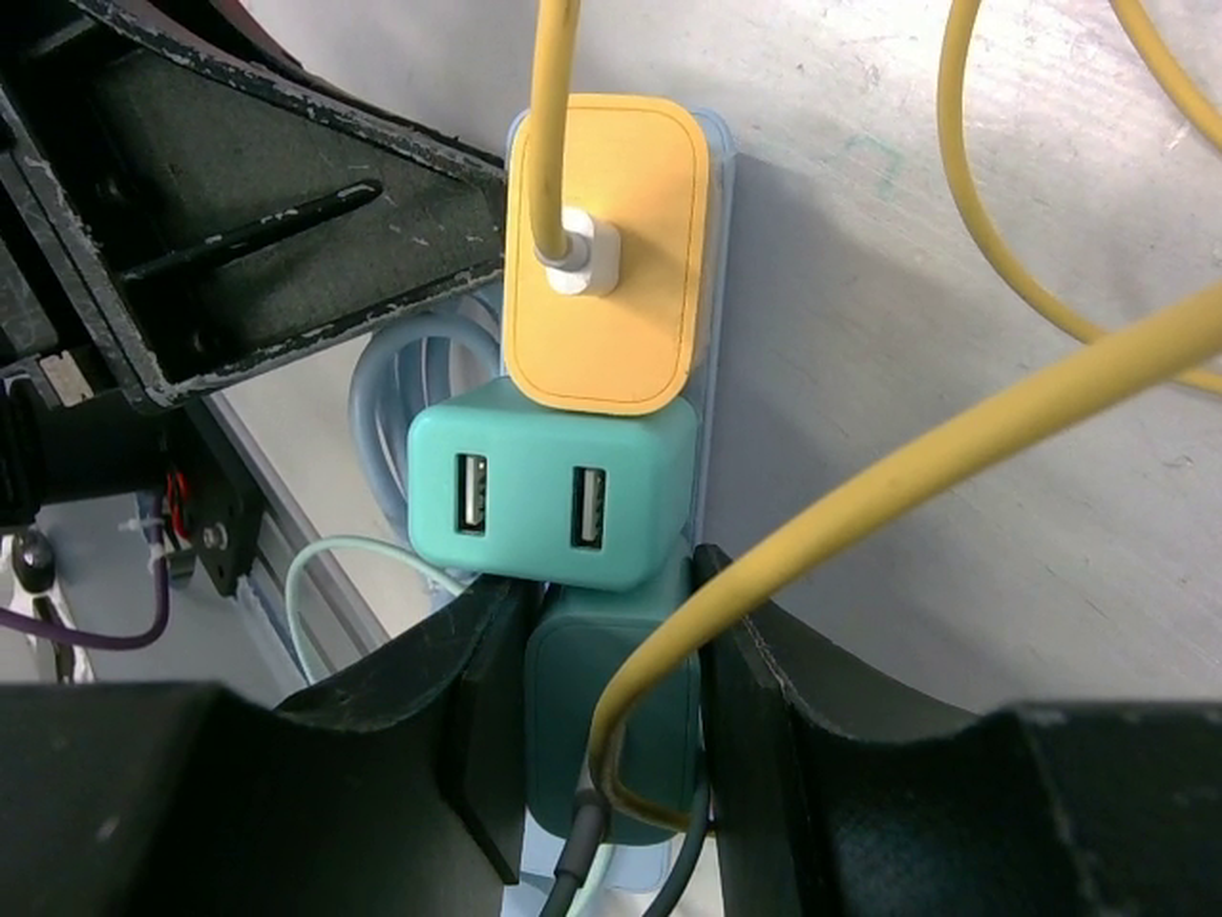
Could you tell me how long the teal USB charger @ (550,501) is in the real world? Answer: About 42 mm.
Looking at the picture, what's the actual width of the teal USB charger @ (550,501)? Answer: About 25 mm.
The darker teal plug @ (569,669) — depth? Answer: About 115 mm.
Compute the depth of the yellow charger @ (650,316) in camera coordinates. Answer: About 103 mm.
